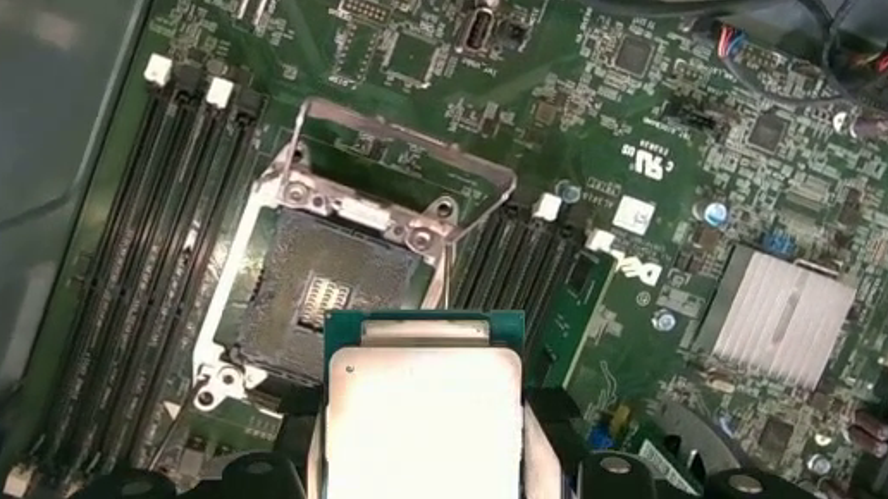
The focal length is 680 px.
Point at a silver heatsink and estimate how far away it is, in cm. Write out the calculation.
Position in the image: (778, 312)
Endpoints: (716, 295), (835, 341)
Apparent span = √((835 − 716)² + (341 − 295)²) = 128 px
Real span ≈ 4.6 cm
Distance = focal length × real span ÷ apparent span = 680 × 4.6 ÷ 128 = 24.4 cm
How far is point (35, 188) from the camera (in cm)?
19.7
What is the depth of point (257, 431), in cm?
24.9
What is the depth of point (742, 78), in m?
0.23
